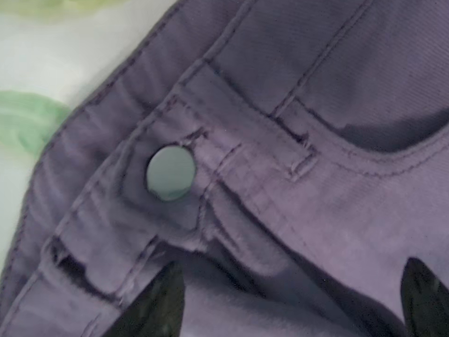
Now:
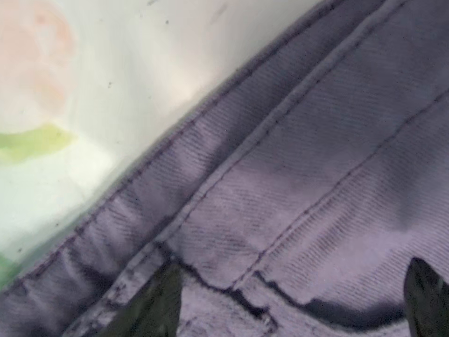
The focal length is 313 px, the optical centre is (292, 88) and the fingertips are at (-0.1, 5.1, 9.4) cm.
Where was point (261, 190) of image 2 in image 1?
[298, 6]
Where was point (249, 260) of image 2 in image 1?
[292, 85]
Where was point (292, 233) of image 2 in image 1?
[329, 53]
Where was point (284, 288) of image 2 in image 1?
[321, 113]
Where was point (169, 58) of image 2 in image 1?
out of view
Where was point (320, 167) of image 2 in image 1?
out of view
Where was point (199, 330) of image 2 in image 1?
[242, 159]
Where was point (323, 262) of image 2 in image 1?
[356, 84]
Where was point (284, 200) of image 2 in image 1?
[321, 14]
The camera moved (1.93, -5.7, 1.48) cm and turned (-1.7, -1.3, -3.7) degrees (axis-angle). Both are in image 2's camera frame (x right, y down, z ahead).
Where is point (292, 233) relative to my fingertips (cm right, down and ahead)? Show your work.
In image 1: (329, 53)
Lens distortion: small, but non-square pixels can throw off triangulation
Depth ≈ 10.6 cm
Right of the camera ≈ 0.0 cm
Down from the camera ≈ 4.5 cm
From the fingertips = (right, down, depth) - fingertips = (0.0, 4.5, 10.6) - (-0.1, 5.1, 9.4) = (0.1, -0.6, 1.2) cm
Would the fingertips close on that exact spot? maybe
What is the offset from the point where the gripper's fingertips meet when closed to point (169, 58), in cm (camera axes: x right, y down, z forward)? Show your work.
In image 1: out of view, so can't triangulate
Depth ≈ 9.6 cm
Right of the camera = (x - centre x) × depth / focal length = (169 - 292) × 9.6 / 313 = -3.8 cm
Down from the camera = (y - centre y) × depth / focal length = (58 - 88) × 9.6 / 313 = -0.9 cm
From the fingertips = (right, down, depth) - fingertips = (-3.8, -0.9, 9.6) - (-0.1, 5.1, 9.4) = (-3.7, -6.0, 0.2) cm
Would the fingertips close on that exact spot? no
